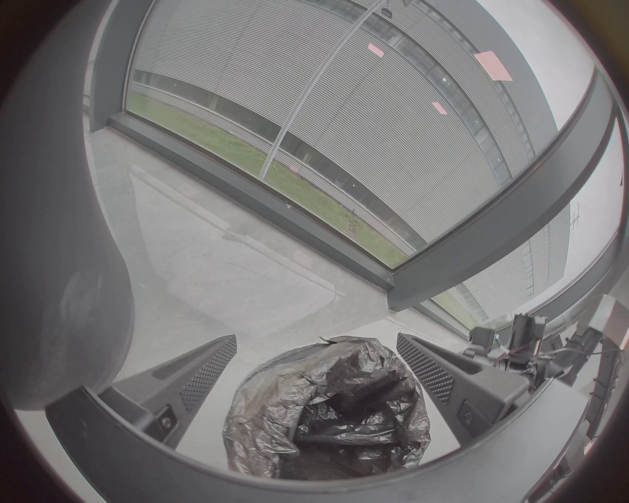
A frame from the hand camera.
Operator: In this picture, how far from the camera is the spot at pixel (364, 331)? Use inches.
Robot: 19.5 inches
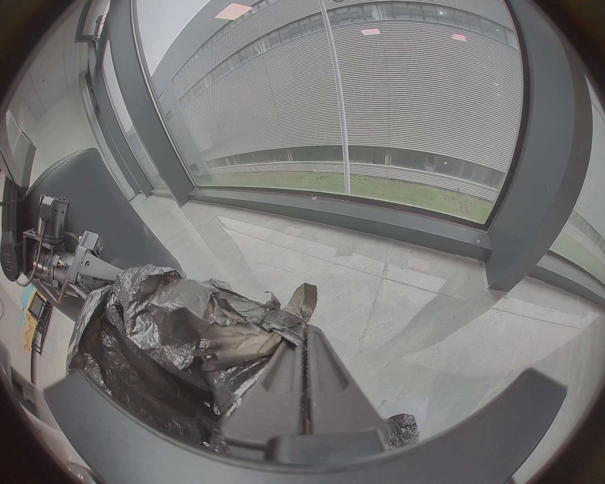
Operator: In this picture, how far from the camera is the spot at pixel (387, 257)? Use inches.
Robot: 13.6 inches
